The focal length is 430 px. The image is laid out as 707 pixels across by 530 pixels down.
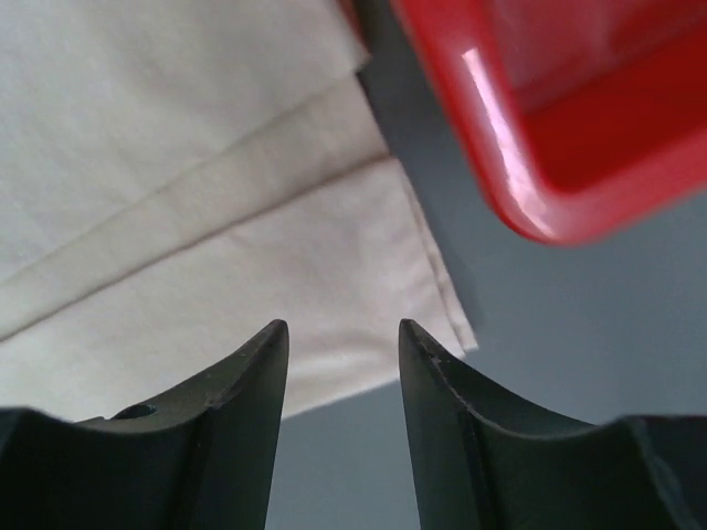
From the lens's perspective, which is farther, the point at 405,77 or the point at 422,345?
the point at 405,77

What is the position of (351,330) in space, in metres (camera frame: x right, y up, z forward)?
(-0.001, -0.029, 0.206)

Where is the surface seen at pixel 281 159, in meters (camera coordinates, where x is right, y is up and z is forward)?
(-0.029, 0.045, 0.177)

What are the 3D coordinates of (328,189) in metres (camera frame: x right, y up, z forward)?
(-0.010, 0.033, 0.180)

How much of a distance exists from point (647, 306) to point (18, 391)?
0.316 meters

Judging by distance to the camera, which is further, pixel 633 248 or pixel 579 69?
pixel 633 248

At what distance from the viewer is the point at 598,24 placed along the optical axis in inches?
6.10

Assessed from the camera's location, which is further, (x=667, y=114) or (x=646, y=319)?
(x=646, y=319)

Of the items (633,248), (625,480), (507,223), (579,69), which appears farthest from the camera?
(633,248)

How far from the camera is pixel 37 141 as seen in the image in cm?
17.4

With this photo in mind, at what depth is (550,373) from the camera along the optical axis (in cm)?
21.6

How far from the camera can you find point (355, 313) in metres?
0.202

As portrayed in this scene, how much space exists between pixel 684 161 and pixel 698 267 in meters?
0.127

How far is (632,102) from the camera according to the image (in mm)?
128

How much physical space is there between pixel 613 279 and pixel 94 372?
0.256 meters

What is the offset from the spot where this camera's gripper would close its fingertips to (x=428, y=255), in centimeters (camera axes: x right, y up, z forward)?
(3.7, 2.6, 4.3)

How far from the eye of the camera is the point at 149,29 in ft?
0.524

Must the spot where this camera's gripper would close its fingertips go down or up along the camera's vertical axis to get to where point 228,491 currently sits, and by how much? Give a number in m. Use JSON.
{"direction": "down", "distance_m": 0.019}

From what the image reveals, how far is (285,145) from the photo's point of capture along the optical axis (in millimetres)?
174

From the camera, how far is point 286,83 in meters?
0.166

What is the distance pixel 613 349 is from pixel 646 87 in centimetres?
12.9

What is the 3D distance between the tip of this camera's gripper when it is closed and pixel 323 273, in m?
0.050

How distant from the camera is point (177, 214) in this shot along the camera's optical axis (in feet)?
0.608

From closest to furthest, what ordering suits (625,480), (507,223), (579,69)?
1. (625,480)
2. (507,223)
3. (579,69)

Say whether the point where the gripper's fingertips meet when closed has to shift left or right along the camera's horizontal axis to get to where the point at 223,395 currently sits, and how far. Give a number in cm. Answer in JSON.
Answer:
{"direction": "left", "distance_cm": 2.1}

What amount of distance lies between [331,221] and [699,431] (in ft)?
0.525

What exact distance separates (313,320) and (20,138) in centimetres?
14.3
